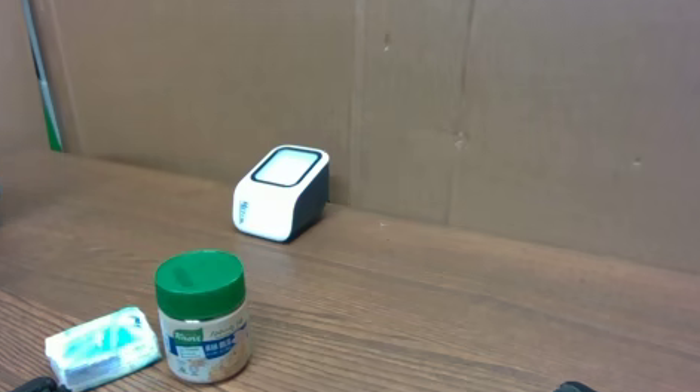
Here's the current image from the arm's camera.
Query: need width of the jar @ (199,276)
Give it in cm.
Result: 6.3 centimeters
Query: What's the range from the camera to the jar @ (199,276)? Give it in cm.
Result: 35.5 centimeters
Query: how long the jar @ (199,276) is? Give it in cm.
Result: 10.1 centimeters
